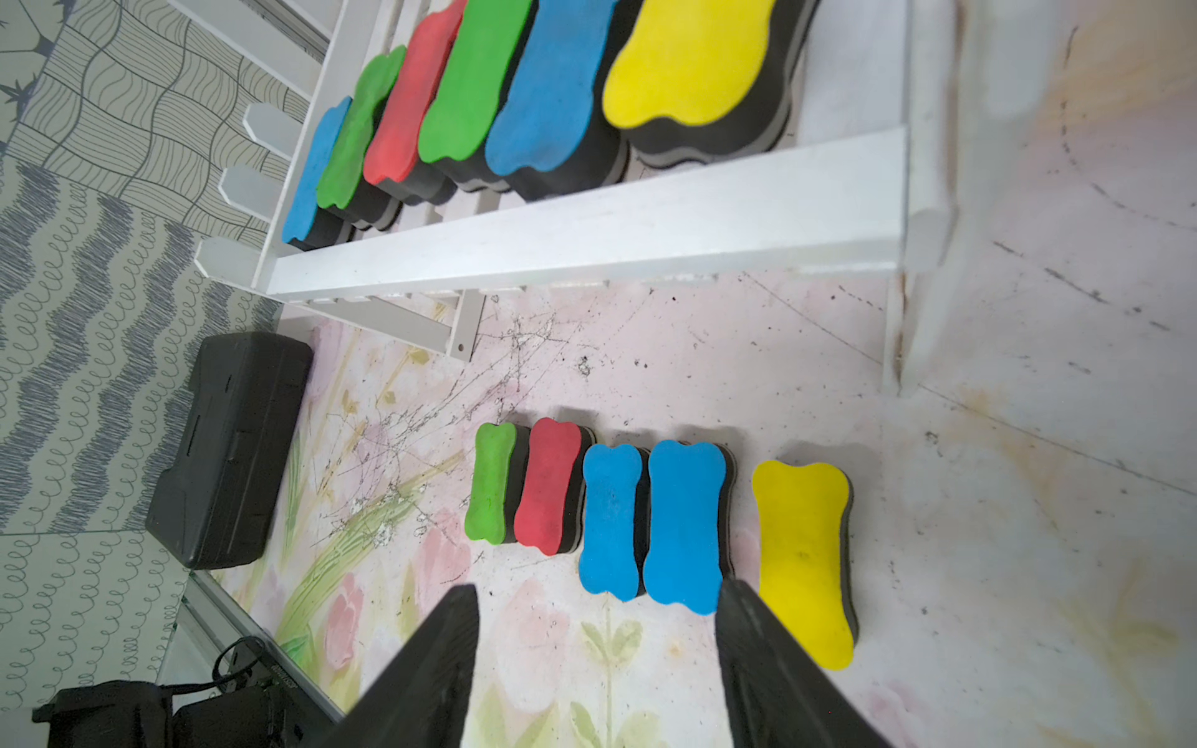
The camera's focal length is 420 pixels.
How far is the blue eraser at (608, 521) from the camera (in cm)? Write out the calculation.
Real size ≈ 3.5 cm
Edge pixels: (584, 521), (647, 523)
Size in the image = √((647 − 584)² + (523 − 521)²) = 63 px
Depth = focal length × real size ÷ size in the image = 420 × 3.5 ÷ 63 = 23.3 cm
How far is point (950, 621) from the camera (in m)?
0.156
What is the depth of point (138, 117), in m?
0.503
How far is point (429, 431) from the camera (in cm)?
35.0
